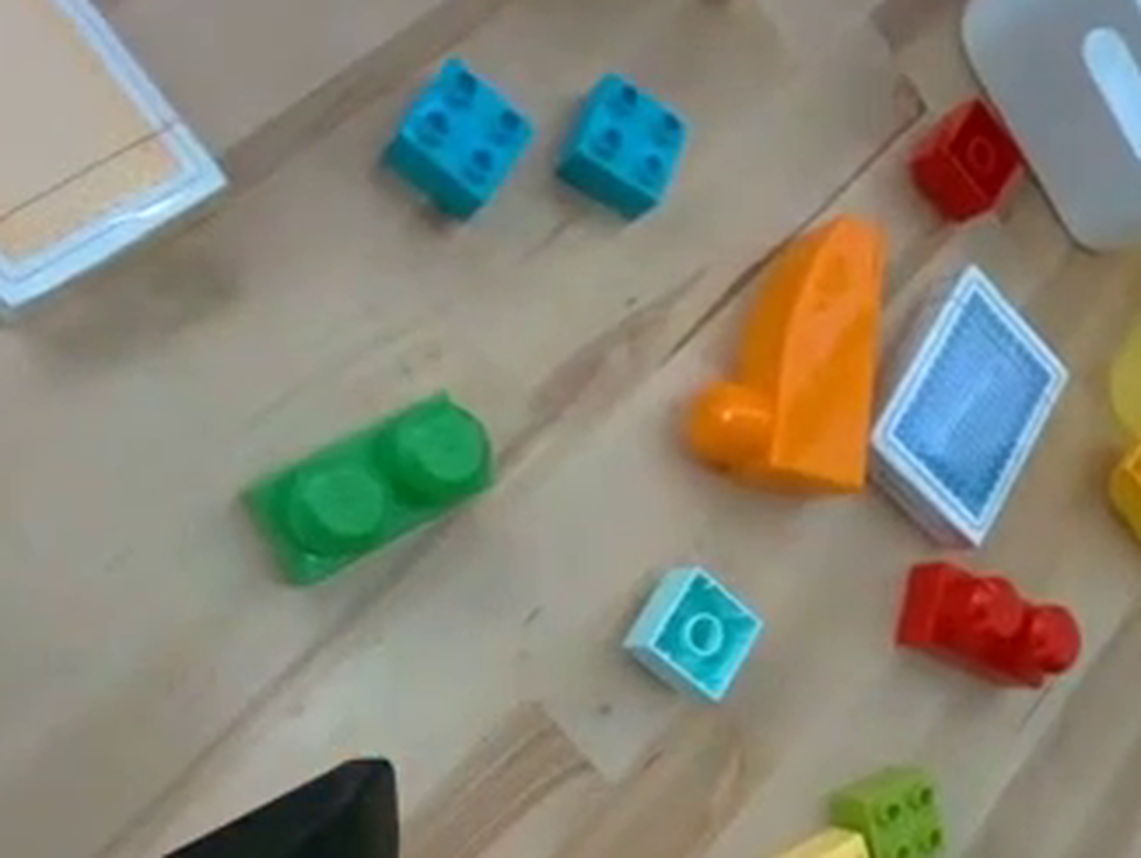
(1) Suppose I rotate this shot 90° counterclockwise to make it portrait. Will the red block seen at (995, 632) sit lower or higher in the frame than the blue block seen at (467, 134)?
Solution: higher
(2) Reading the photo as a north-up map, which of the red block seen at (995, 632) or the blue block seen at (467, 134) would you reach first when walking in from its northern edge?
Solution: the blue block
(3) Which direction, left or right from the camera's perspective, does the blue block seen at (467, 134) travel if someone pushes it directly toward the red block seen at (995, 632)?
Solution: right
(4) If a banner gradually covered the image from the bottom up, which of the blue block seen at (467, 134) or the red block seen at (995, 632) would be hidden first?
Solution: the red block
